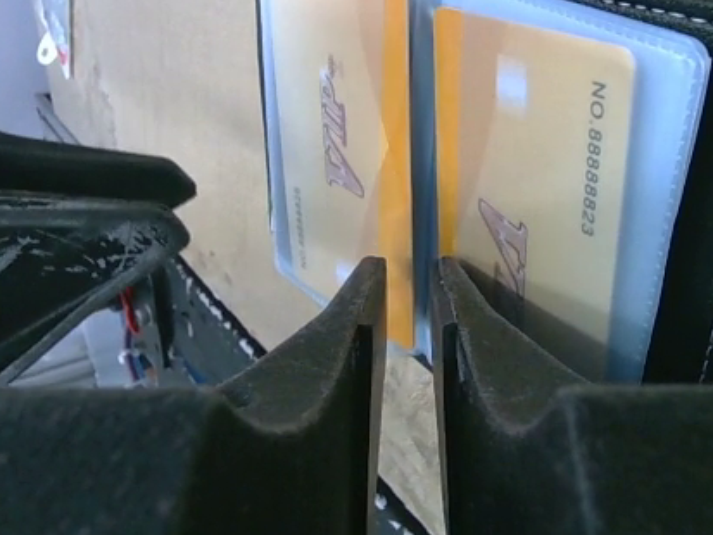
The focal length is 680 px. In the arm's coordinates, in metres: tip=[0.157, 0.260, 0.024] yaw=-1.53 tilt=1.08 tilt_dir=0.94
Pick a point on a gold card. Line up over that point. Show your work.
Gold card: pixel (339, 30)
Going straight down, the gripper lands at: (418, 268)
Offset right in the image ≈ -0.026 m
Offset up in the image ≈ 0.050 m
Image right, in the arm's axes = (cos(yaw), sin(yaw)) = (cos(-1.53), sin(-1.53)) = (0.041, -0.999)
Image up, in the arm's axes = (-sin(yaw), cos(yaw)) = (0.999, 0.041)
Move = offset right × image right + offset up × image up = -0.026 × (0.041, -0.999) + 0.050 × (0.999, 0.041) = (0.049, 0.028) m
New position = tip + move = (0.157, 0.260) + (0.049, 0.028) = (0.206, 0.288) m
Length of the move = √(0.049² + 0.028²) = 0.056 m
Lined up already (within 0.02 m)? 0.056 ≥ 0.02, so no
